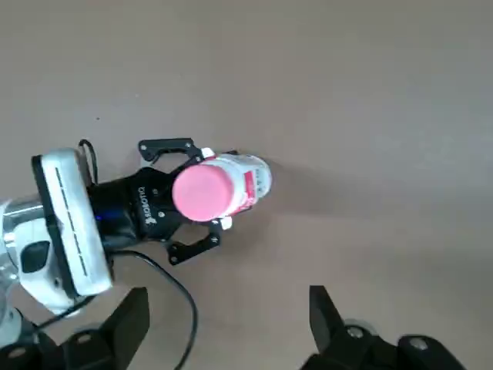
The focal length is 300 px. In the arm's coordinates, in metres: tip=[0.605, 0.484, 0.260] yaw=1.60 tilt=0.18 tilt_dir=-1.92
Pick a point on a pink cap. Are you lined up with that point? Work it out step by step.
Pink cap: at (202, 188)
Going straight down, the gripper lands at: (274, 217)
Gap right in the picture ≈ -0.031 m
Gap up in the picture ≈ 0.051 m
Picture right, in the arm's axes = (cos(yaw), sin(yaw)) = (cos(1.60), sin(1.60)) = (-0.029, 1.000)
Picture up, in the arm's axes = (-sin(yaw), cos(yaw)) = (-1.000, -0.029)
Move = gap right * picture right + gap up * picture up = -0.031 * (-0.029, 1.000) + 0.051 * (-1.000, -0.029) = (-0.050, -0.032) m
Goal = tip + move = (0.605, 0.484) + (-0.050, -0.032) = (0.555, 0.452) m
Length of the move = sqrt((-0.050)^2 + (-0.032)^2) = 0.059 m
Lined up (within 0.02 m)? 0.059 >= 0.02, so no
